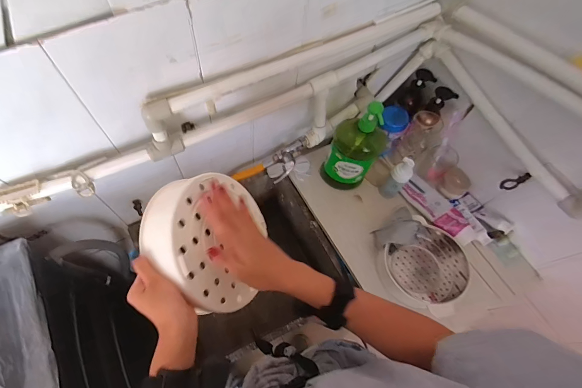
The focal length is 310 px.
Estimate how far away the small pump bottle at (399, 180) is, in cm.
77.2
